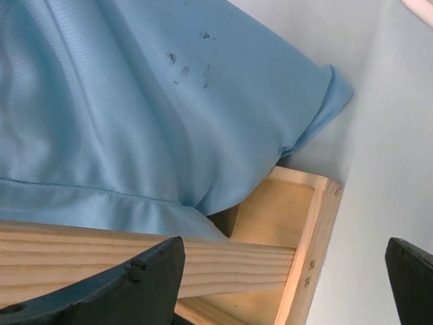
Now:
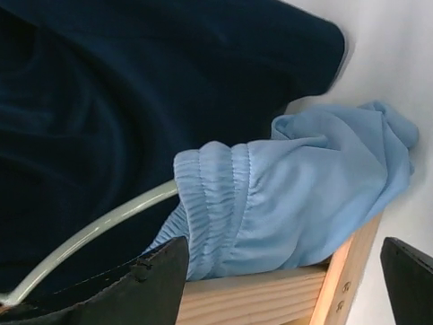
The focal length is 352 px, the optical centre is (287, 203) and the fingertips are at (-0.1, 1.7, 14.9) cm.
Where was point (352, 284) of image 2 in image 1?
[317, 262]
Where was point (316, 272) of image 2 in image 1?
[287, 249]
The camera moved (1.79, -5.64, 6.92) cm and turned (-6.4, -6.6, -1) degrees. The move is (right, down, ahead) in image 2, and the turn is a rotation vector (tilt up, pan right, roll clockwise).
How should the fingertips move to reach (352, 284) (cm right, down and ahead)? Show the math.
Same point in image 1: (317, 262)
Lens distortion: small
With the camera's turn undone = (317, 262) rotated by (6.4, 6.6, 1) degrees = (357, 224)
Disparity in y = 224 - 284 = -60 px
Pixels from centre = 224 - 203 = 21 px
Depth = (focal length * move down - pixels from centre * move ahead) / disparity = (352 * (-5.64) - 21 * 6.92) / (-60) = (-1985.28 - 145.32) / (-60) = -2130.6 / (-60) = 35.5 cm
Right of the camera = (x - centre x) * depth / focal length = (352 - 287) * 35.5 / 352 = 6.6 cm
Down from the camera = (y - centre y) * depth / focal length = (284 - 203) * 35.5 / 352 = 8.2 cm
From the fingertips = (right, down, depth) - fingertips = (6.6, 8.2, 35.5) - (-0.1, 1.7, 14.9) = (6.7, 6.5, 20.6) cm
Is that point where the fingertips would close? no
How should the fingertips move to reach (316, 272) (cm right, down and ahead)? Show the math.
Same point in image 1: (287, 249)
Lens distortion: small
With the camera's turn undone = (287, 249) rotated by (6.4, 6.6, 1) degrees = (327, 210)
Disparity in y = 210 - 272 = -62 px
Pixels from centre = 210 - 203 = 7 px
Depth = (focal length * move down - pixels from centre * move ahead) / disparity = (352 * (-5.64) - 7 * 6.92) / (-62) = (-1985.28 - 48.44) / (-62) = -2033.72 / (-62) = 32.8 cm
Right of the camera = (x - centre x) * depth / focal length = (316 - 287) * 32.8 / 352 = 2.7 cm
Down from the camera = (y - centre y) * depth / focal length = (272 - 203) * 32.8 / 352 = 6.4 cm
From the fingertips = (right, down, depth) - fingertips = (2.7, 6.4, 32.8) - (-0.1, 1.7, 14.9) = (2.8, 4.7, 17.9) cm
Is that point where the fingertips would close? no
